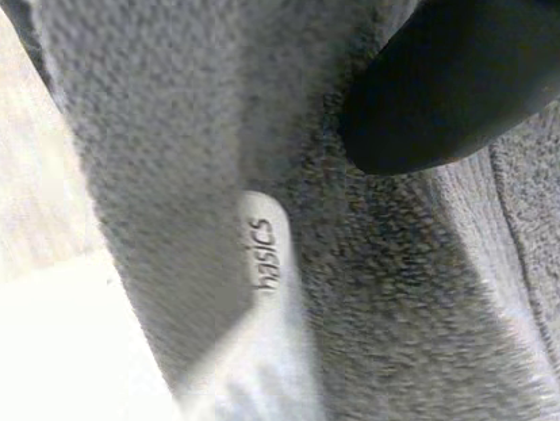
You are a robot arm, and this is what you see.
[request] What's the depth to the spot at <104, 420>? [m]
[reply] Looking through the camera, the spot at <104, 420> is about 0.452 meters away.
[request] What's the depth to the spot at <30, 321>? [m]
[reply] Looking through the camera, the spot at <30, 321> is about 0.606 meters away.
[request] What's the depth to the spot at <81, 397>? [m]
[reply] Looking through the camera, the spot at <81, 397> is about 0.483 meters away.
[request] What's the depth to the spot at <10, 199>? [m]
[reply] Looking through the camera, the spot at <10, 199> is about 0.644 meters away.
